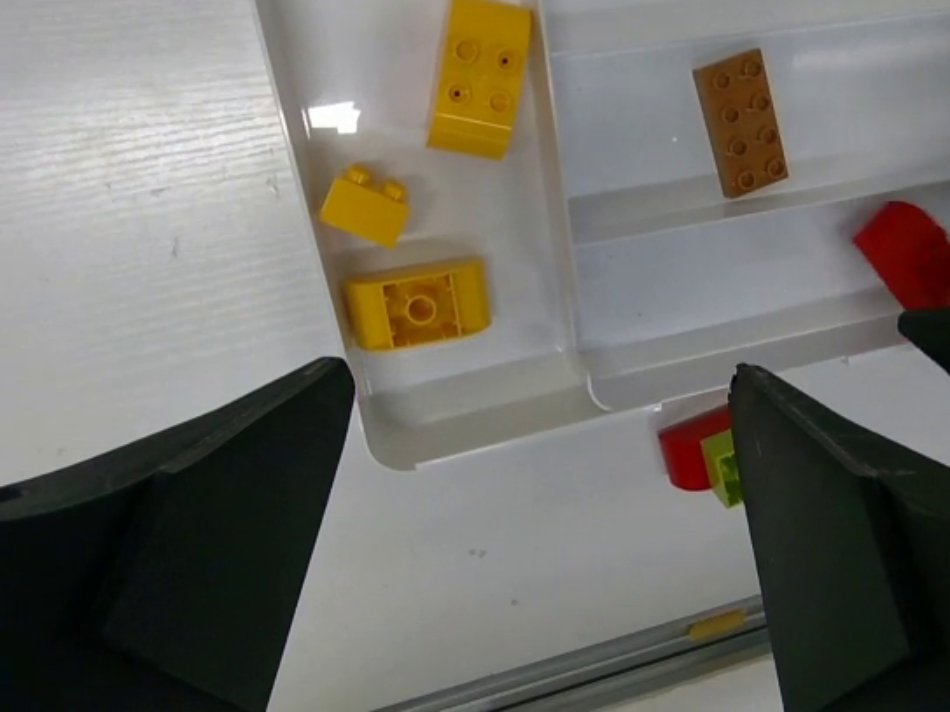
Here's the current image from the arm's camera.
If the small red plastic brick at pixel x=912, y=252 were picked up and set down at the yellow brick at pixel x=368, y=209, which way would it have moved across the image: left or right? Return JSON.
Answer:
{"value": "left"}
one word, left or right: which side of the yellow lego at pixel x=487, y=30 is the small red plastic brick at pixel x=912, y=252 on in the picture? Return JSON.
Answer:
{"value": "right"}
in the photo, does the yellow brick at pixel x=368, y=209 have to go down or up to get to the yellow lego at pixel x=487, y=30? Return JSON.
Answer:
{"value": "up"}
